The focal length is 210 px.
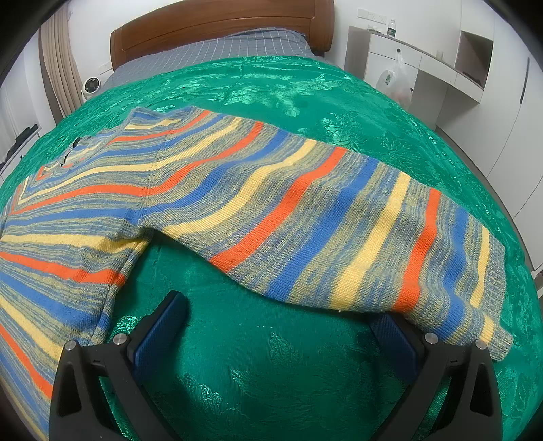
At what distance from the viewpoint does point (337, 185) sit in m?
0.11

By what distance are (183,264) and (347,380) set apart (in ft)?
0.32

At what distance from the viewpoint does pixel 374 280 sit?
0.264 feet

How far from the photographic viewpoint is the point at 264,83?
265 millimetres

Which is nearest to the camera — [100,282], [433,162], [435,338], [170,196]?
[435,338]

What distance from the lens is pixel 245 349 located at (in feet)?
0.26

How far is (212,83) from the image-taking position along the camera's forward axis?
0.971 feet

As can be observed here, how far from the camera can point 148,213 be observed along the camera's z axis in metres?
0.11

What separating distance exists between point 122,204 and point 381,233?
15.7 centimetres

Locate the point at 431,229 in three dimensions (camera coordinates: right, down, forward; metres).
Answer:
(0.083, -0.001, 0.089)

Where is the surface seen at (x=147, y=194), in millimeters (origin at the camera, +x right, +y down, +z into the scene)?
(-84, -24, 118)

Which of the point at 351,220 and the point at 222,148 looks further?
the point at 222,148

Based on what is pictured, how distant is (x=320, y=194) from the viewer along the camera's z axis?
104 mm

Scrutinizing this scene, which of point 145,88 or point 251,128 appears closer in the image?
point 251,128

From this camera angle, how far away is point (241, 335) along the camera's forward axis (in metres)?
0.08

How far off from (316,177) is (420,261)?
0.238 feet

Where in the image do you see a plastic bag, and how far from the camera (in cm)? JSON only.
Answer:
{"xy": [393, 78], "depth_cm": 84.1}

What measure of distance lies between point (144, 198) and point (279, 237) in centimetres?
9.1
